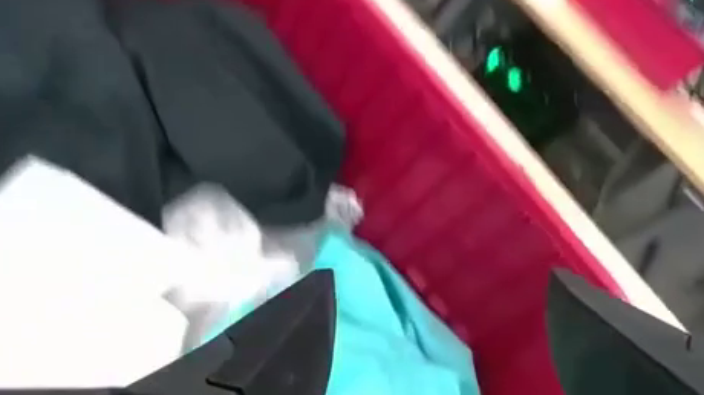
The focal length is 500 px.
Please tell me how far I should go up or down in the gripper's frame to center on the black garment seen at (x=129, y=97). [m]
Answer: 0.010 metres up
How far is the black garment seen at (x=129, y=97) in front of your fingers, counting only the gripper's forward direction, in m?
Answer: approximately 0.240 metres
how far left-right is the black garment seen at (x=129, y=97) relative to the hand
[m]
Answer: 0.188 metres left
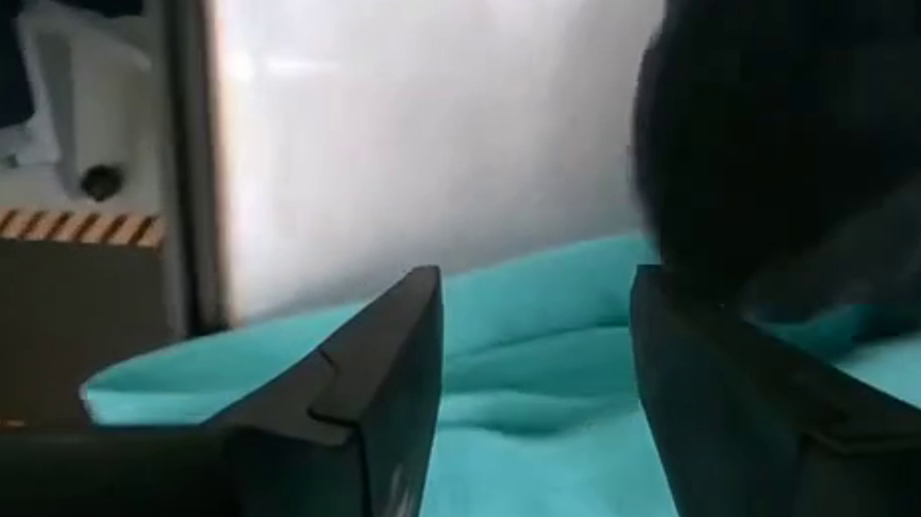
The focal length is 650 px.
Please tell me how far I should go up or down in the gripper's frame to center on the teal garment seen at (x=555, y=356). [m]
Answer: 0.039 metres down
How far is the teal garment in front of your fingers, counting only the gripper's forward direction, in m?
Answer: approximately 0.038 metres
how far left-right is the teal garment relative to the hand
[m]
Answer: 0.010 metres right
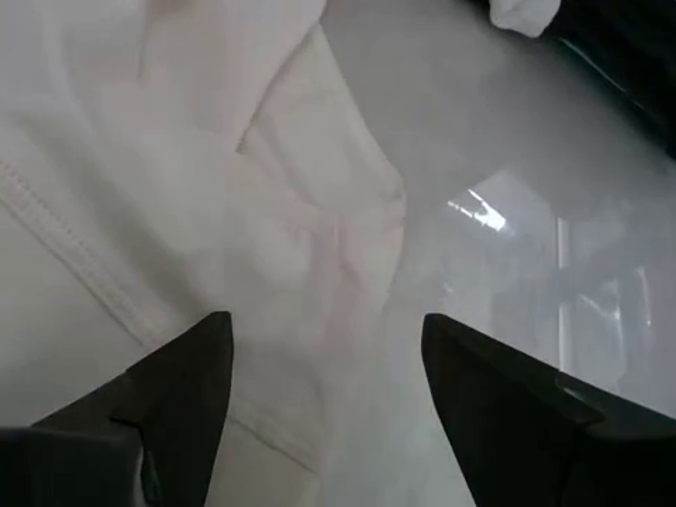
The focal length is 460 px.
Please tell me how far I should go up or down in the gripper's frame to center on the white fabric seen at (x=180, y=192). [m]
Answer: 0.028 metres up
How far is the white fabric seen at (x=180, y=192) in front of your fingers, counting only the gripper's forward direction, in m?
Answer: approximately 0.038 metres
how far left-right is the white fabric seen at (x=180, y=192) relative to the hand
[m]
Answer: 0.041 metres left
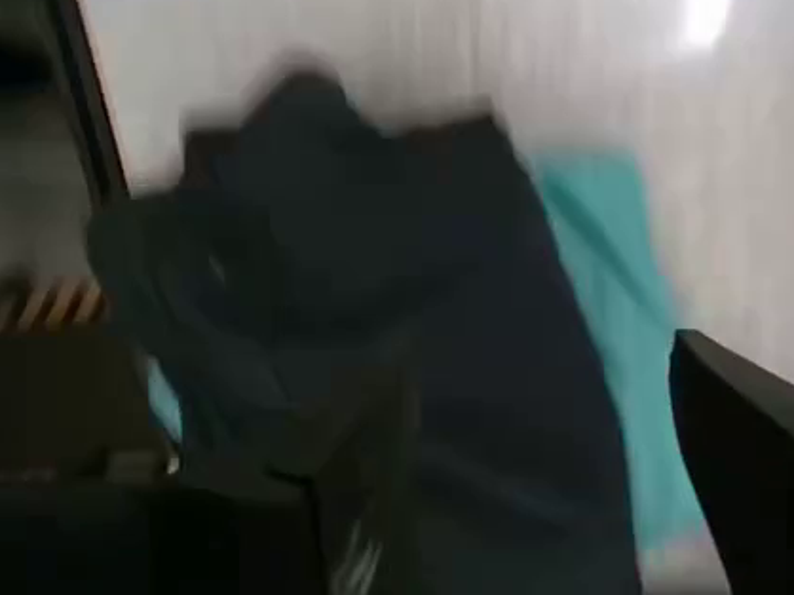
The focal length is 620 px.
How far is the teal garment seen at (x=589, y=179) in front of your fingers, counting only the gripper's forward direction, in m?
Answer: approximately 0.176 metres
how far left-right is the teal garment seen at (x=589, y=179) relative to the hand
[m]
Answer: 0.036 metres right
